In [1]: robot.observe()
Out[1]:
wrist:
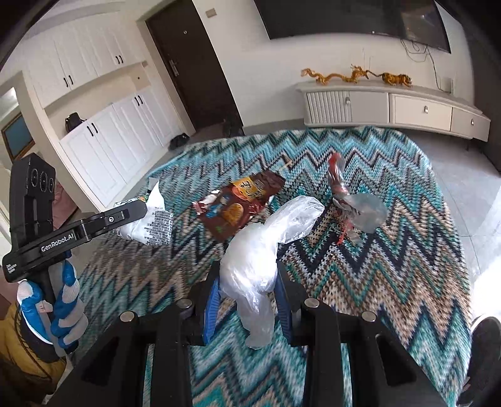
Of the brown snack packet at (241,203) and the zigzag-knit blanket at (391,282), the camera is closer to the zigzag-knit blanket.
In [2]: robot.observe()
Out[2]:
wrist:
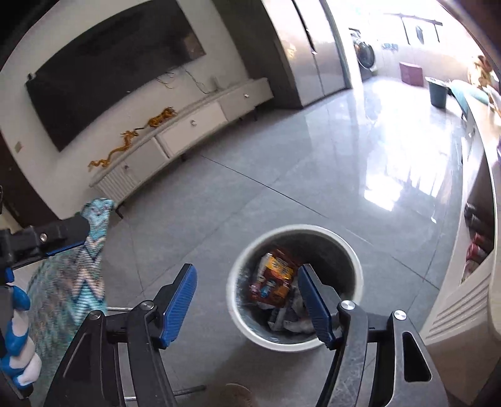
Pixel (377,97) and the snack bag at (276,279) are 221.1 cm apart.
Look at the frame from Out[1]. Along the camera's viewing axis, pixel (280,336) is 13.7 cm out.
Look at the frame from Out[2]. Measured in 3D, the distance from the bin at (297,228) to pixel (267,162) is 80.1 cm.
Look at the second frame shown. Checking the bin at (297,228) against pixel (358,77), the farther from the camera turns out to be pixel (358,77).
